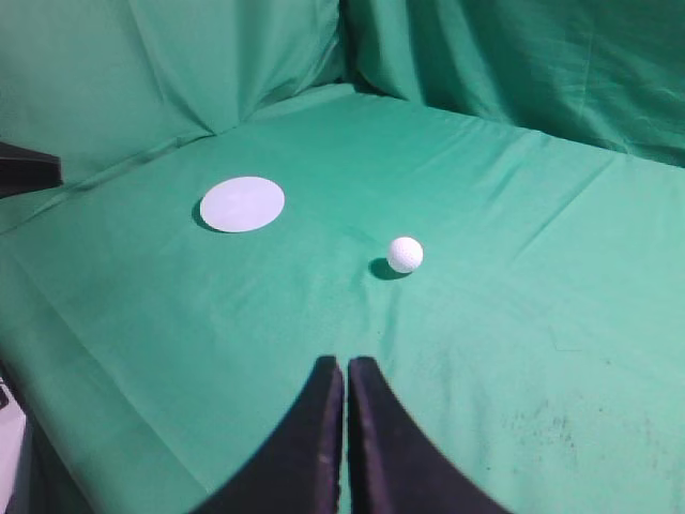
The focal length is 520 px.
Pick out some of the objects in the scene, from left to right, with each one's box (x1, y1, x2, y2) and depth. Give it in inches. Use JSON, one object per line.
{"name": "white round plate", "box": [200, 177, 285, 232], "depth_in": 29.8}
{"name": "white ball", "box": [387, 237, 423, 273], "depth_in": 22.9}

